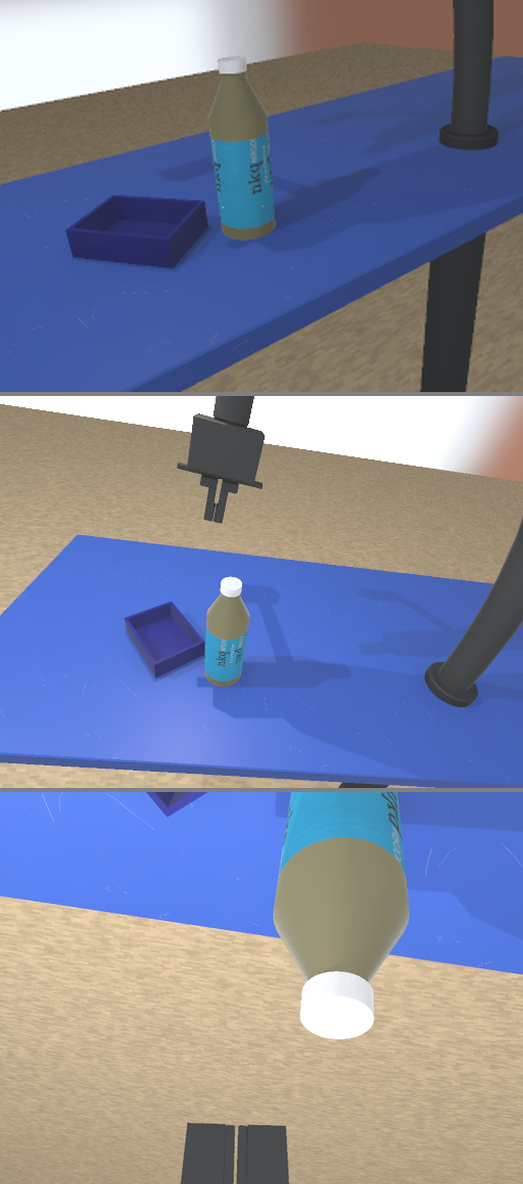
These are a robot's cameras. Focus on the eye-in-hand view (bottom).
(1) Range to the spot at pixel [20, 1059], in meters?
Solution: approximately 2.154 meters
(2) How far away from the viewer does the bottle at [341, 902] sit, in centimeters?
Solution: approximately 21.6 centimeters
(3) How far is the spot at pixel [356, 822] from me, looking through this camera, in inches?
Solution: approximately 9.4 inches
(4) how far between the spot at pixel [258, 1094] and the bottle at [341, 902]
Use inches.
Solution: approximately 77.9 inches
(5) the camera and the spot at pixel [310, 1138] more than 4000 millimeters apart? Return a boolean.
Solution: false
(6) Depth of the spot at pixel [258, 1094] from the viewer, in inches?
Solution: approximately 83.9 inches
